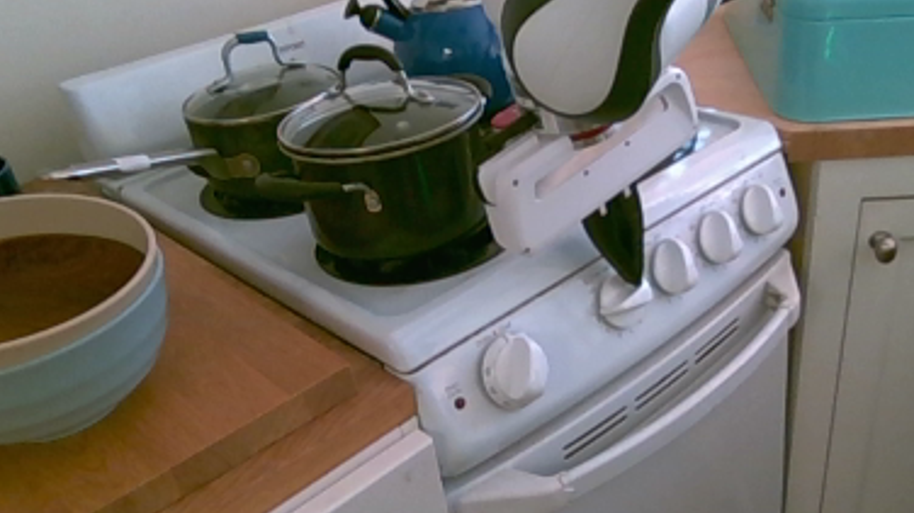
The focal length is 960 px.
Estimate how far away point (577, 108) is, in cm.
56.7
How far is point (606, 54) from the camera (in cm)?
53.9
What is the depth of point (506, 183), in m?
0.702
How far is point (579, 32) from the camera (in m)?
0.535
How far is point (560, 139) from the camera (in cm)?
71.8
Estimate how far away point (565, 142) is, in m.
0.720
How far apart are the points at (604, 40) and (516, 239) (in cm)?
22.2
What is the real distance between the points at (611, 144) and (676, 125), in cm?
6.9
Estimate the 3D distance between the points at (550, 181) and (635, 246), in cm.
12.1
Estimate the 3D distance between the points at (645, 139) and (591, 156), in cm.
5.3
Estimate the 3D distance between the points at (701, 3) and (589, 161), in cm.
17.6
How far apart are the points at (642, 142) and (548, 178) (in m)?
0.093
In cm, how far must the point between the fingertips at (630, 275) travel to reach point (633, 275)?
1.4
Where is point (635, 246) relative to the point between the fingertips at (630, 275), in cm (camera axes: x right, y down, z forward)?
0.3, -2.4, -2.5
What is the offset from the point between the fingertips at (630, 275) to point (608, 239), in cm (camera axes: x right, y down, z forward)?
-2.1, -2.8, -4.7
